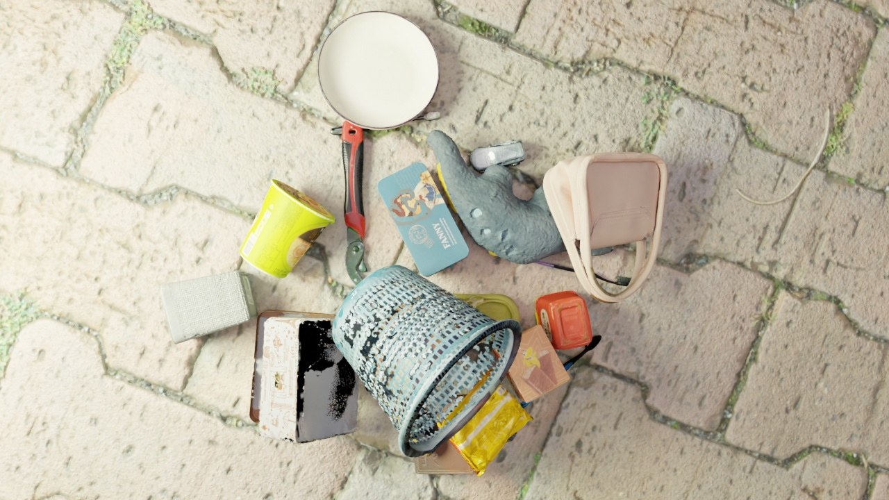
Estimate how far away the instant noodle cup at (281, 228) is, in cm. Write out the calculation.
Edges: (306, 195), (260, 270)
Real size across the view ≈ 13.3 cm
Size in pixels = √((306 - 260)² + (270 - 195)²) = 88 px
Focal length ≈ 640 px
Distance from the camera = focal length × real size / size in pixels = 640 × 13.3 / 88 = 96.7 cm
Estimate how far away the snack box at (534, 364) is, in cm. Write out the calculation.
Edges: (522, 332), (553, 389)
Real size across the view ≈ 10.2 cm
Size in pixels = √((553 - 522)² + (389 - 332)²) = 65 px
Distance from the camera = focal length × real size / size in pixels = 640 × 10.2 / 65 = 100.4 cm
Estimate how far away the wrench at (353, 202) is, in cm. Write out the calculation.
Edges: (349, 122), (357, 284)
Real size across the view ≈ 25.9 cm
Size in pixels = √((357 - 349)² + (284 - 122)²) = 162 px
Distance from the camera = focal length × real size / size in pixels = 640 × 25.9 / 162 = 102.3 cm
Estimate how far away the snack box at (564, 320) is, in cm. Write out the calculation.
Edges: (564, 290), (564, 350)
Real size across the view ≈ 9.4 cm
Size in pixels = 350 - 290 = 60 px
Distance from the camera = focal length × real size / size in pixels = 640 × 9.4 / 60 = 100.3 cm
